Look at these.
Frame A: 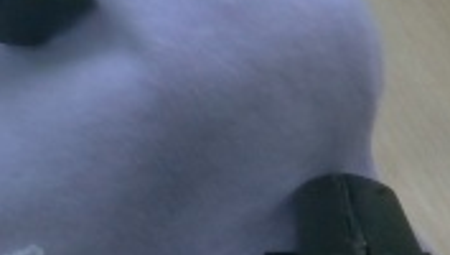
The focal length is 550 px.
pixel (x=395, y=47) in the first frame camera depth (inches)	5.2
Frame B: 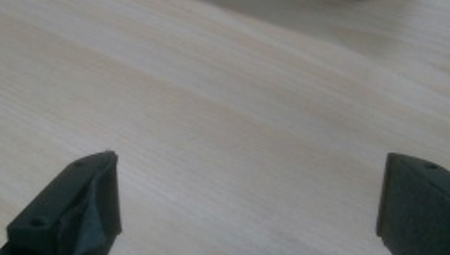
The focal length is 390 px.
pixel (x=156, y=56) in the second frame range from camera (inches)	7.5
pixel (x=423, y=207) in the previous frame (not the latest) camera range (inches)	4.5
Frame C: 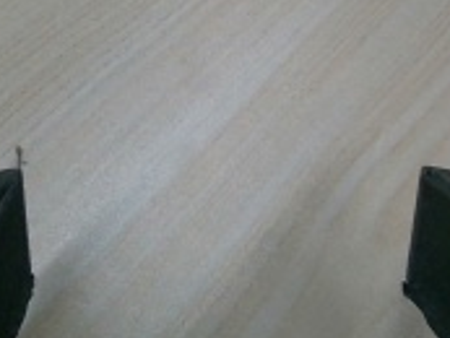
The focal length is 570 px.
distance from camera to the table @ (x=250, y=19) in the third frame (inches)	5.9
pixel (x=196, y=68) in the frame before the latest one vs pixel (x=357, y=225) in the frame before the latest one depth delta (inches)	1.8
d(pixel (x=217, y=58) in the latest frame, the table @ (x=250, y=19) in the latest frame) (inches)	0.6
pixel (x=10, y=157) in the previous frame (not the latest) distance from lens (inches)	6.5
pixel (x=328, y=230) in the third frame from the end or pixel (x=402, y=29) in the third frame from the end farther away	pixel (x=402, y=29) in the third frame from the end
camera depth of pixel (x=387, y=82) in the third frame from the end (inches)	5.1
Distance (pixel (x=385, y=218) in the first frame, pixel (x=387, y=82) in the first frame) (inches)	2.3
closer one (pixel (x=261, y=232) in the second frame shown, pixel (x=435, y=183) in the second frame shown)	pixel (x=435, y=183) in the second frame shown
